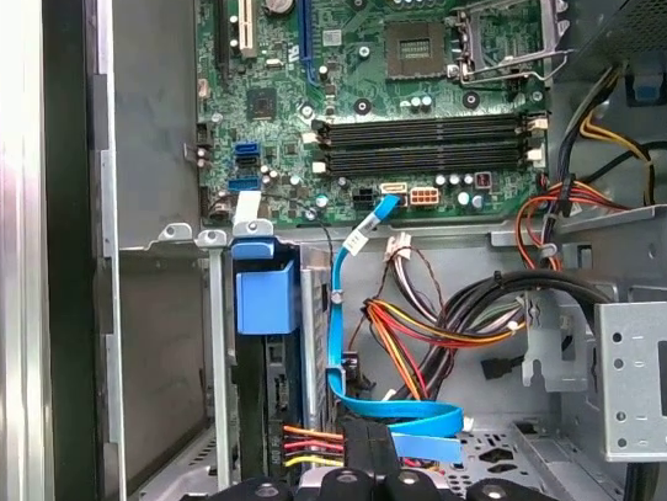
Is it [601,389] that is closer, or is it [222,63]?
[601,389]

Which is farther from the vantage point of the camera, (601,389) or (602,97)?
(602,97)

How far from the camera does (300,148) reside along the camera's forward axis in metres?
0.349

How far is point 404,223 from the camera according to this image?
346 mm

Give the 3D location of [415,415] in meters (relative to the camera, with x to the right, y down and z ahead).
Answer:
(0.038, 0.077, 0.226)

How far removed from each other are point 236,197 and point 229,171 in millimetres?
20

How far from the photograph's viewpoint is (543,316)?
0.942ft

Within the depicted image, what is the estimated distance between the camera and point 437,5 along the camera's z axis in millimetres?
340

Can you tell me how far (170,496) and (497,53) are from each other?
1.084 feet

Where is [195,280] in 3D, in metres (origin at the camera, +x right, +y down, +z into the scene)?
(-0.100, 0.021, 0.353)

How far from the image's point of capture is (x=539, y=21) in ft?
1.088

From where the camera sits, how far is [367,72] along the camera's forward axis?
0.345 meters

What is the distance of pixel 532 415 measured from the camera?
341 millimetres

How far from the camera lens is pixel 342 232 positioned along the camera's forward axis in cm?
35.0

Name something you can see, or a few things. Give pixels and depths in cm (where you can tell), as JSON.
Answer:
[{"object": "disk", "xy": [276, 398], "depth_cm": 20.7}, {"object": "blue data cable", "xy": [336, 330]}]

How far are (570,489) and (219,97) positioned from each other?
1.074 feet

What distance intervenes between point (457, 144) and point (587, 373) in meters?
0.166

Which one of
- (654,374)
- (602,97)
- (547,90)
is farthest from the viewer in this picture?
(547,90)
